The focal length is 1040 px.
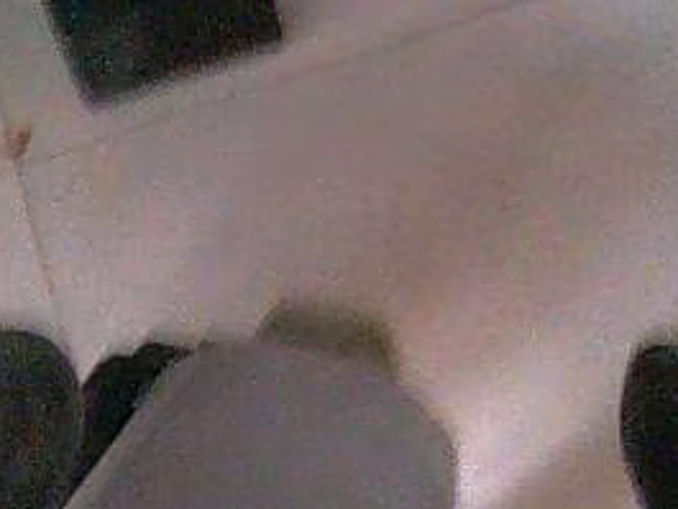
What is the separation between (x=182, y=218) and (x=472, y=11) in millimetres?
189

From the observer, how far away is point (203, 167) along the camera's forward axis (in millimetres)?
556

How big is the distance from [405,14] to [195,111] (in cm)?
12.3

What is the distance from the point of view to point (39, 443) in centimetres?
9.5

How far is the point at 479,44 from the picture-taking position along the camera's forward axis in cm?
55.4

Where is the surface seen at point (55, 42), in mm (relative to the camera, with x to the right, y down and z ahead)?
(-155, -115, 564)

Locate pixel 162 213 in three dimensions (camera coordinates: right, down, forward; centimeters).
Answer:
(-9.5, -2.2, 55.7)

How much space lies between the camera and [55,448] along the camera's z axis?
9.8cm

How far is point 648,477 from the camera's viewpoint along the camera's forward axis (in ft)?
0.32

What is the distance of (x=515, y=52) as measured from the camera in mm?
554

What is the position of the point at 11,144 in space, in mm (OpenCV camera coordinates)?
(-179, -60, 563)

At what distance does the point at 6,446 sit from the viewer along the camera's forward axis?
85 mm

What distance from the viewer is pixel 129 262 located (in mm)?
556

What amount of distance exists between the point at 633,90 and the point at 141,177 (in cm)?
26.5

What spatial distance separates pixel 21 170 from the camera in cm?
56.2
